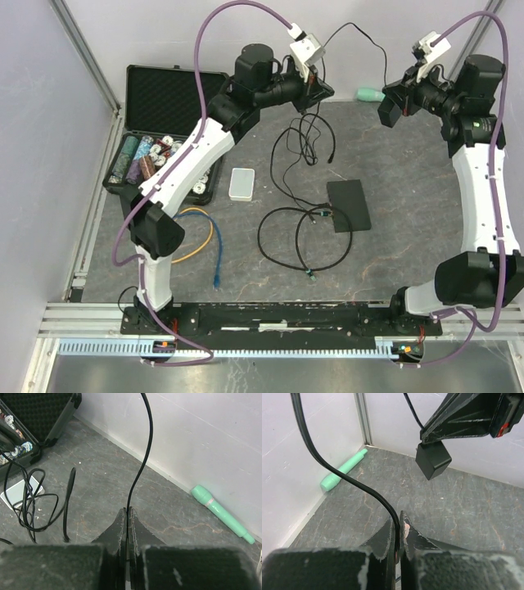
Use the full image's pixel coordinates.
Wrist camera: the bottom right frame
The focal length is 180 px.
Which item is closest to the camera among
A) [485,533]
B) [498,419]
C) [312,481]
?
[498,419]

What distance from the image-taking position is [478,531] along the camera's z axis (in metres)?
0.532

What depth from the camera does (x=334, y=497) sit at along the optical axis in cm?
62.5

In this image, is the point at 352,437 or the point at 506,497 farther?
the point at 352,437

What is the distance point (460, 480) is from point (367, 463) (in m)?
0.364

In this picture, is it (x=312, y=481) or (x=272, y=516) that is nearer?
(x=272, y=516)

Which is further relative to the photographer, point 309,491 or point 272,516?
point 309,491

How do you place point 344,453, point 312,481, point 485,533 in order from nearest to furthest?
point 485,533, point 312,481, point 344,453

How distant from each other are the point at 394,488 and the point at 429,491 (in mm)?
127

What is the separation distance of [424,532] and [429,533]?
0.54 inches

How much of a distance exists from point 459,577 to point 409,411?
66.3cm

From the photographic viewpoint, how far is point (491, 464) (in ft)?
2.113

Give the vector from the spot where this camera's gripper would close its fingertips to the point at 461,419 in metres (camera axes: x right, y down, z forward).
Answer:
(0.074, -0.101, 0.048)

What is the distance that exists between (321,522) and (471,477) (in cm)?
54.9

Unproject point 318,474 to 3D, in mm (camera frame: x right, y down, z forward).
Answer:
(-248, -55, 599)

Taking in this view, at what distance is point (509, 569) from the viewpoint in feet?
0.100

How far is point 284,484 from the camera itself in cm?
48.9

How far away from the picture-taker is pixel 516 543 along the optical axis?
504mm

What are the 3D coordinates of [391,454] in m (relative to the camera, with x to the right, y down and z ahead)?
(-0.005, -0.152, 0.736)

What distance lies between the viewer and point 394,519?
0.121m

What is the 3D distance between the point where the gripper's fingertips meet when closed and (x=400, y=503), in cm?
45.1

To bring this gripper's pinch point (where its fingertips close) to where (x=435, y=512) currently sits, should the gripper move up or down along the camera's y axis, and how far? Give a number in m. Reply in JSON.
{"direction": "down", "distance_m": 0.050}

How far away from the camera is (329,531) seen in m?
0.553

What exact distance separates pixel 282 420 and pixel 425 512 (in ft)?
1.512

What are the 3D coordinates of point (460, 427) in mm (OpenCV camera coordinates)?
(81, -76, 207)

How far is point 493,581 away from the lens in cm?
2.9

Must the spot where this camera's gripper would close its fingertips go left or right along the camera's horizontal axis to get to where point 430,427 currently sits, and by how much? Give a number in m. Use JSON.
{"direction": "right", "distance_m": 0.040}
